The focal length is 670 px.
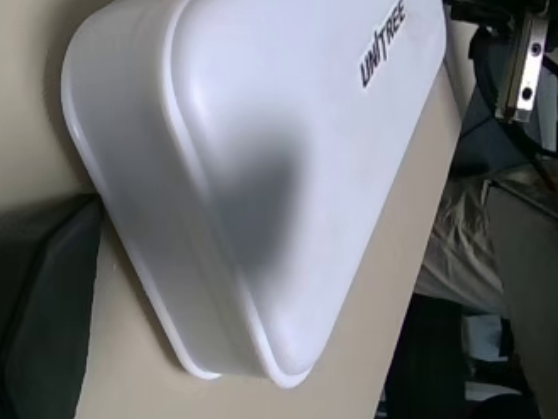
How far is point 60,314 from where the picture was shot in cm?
10.1

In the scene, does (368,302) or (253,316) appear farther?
(368,302)

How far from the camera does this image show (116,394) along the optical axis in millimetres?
149

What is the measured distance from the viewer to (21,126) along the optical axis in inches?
4.78

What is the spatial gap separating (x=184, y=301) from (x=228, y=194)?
30mm

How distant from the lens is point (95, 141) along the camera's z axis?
12.5 centimetres

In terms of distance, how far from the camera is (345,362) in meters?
0.28

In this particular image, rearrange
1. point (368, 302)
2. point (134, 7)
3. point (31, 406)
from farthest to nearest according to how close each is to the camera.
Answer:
point (368, 302) > point (134, 7) > point (31, 406)

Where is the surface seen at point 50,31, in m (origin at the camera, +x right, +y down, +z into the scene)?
(-0.044, -0.035, 0.127)

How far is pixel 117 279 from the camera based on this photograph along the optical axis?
0.15 metres

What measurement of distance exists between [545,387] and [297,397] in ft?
0.46

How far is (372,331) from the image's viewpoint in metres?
0.31

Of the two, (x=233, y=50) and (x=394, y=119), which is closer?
(x=233, y=50)

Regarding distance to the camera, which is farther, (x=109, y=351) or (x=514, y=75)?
(x=514, y=75)

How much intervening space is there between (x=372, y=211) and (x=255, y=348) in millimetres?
70

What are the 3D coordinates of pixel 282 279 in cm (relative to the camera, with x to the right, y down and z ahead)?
(0.1, 1.5, 14.3)

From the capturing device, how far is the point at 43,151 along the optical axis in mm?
127

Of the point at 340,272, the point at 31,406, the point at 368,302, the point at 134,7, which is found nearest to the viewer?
the point at 31,406

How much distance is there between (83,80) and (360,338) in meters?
0.20

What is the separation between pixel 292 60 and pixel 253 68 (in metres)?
0.02

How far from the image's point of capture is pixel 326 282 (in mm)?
163

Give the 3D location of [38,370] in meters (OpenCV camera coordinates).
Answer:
(-0.032, 0.022, 0.089)

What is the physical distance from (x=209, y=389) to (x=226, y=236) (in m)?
0.07
